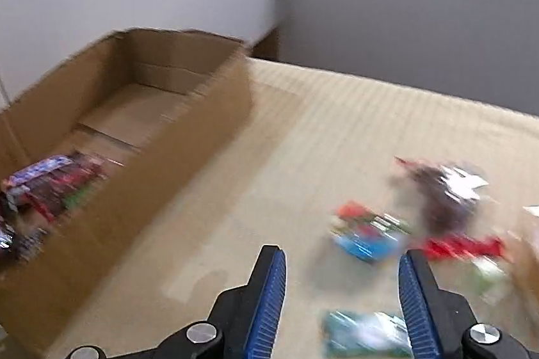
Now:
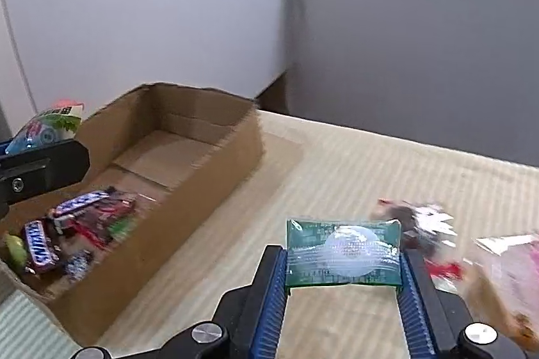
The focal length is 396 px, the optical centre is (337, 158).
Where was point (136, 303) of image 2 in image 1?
[99, 294]
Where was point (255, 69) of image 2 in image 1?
[245, 19]
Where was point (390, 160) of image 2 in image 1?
[405, 113]
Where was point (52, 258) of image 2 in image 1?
[4, 240]
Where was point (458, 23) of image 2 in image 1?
out of view
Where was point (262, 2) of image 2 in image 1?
out of view
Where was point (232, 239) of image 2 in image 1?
[216, 210]
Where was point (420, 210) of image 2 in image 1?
[449, 171]
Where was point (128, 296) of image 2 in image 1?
[87, 287]
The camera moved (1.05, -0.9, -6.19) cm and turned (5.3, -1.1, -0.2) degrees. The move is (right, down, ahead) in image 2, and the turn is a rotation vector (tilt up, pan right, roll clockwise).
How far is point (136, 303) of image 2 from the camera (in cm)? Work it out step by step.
Match in image 1: (99, 294)
Lens distortion: too large to triangulate
Depth ≈ 24.5 cm
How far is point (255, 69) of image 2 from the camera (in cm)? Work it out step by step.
Match in image 1: (245, 19)
Lens distortion: too large to triangulate
Depth ≈ 75.0 cm
